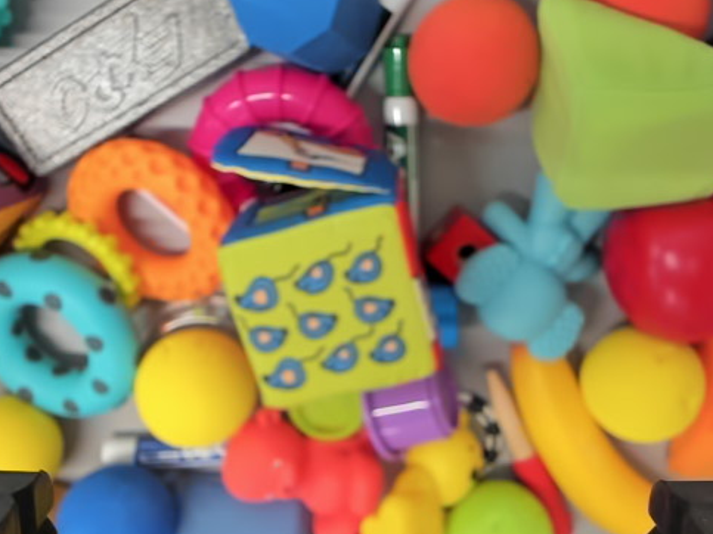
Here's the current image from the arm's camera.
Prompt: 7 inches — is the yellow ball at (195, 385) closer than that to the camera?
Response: No.

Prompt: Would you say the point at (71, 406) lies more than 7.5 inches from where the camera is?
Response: Yes.

